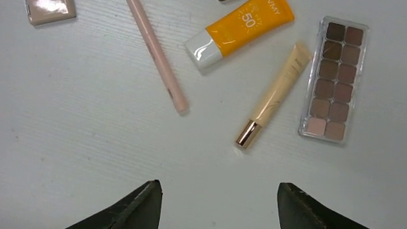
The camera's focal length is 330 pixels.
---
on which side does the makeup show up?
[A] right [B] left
[A] right
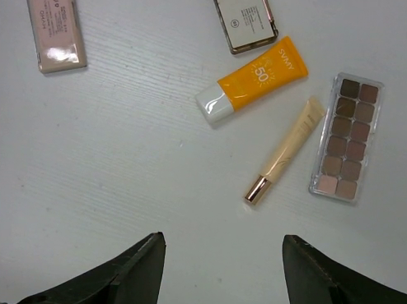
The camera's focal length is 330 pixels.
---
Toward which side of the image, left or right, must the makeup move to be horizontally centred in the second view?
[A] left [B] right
[A] left
